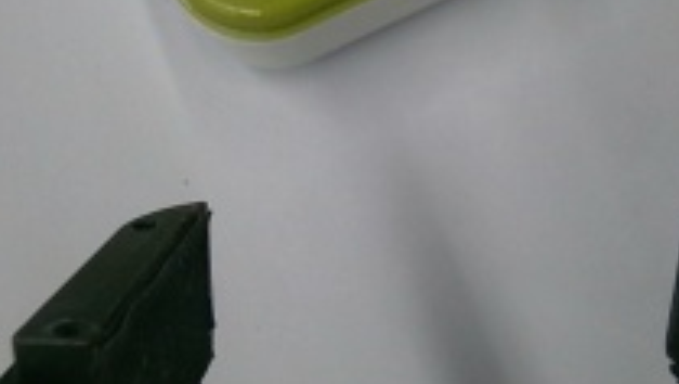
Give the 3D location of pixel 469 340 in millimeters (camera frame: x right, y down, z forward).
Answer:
(32, 36, 171)

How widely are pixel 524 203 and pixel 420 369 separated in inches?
1.90

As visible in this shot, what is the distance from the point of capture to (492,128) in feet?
0.585

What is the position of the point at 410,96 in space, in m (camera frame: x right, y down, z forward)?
(0.019, -0.025, 0.182)

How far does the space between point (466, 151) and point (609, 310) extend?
52 mm

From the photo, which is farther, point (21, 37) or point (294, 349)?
point (21, 37)

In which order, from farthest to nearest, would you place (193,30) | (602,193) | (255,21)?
(193,30), (602,193), (255,21)

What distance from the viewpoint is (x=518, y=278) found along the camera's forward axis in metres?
0.172

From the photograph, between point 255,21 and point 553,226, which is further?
point 553,226

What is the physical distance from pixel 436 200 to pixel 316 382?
0.054 meters

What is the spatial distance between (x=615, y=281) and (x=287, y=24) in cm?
9.9

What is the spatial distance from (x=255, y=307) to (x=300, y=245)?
19 millimetres

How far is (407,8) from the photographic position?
16.8cm

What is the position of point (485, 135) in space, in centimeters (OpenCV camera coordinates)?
(3.7, -1.4, 17.8)

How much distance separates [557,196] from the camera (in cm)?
17.4

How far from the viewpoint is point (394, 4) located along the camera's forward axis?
0.163 m

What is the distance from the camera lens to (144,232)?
0.090 m

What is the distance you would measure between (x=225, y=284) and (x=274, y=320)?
0.051 feet

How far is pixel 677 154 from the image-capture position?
172 mm

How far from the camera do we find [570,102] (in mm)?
177

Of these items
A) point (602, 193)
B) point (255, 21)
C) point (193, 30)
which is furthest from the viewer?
point (193, 30)

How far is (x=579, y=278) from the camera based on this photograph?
17.0cm

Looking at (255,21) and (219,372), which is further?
(219,372)
